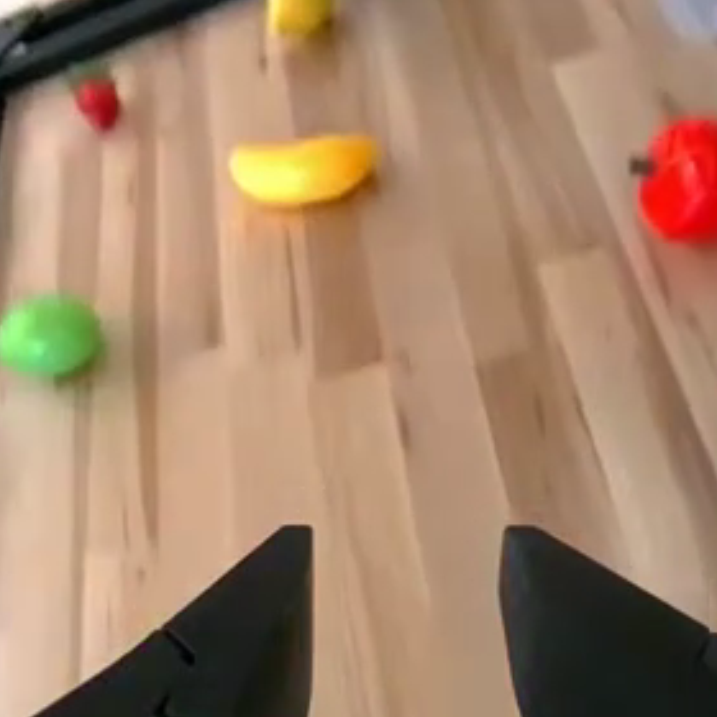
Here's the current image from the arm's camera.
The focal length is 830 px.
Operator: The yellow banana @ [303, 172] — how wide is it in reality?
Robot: About 3.6 cm.
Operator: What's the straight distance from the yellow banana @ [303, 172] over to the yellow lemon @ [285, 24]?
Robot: About 16.9 cm.
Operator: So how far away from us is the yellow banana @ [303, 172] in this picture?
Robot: About 48.6 cm.
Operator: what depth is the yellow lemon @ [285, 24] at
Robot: About 58.5 cm.
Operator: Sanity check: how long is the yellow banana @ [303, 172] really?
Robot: About 8.8 cm.
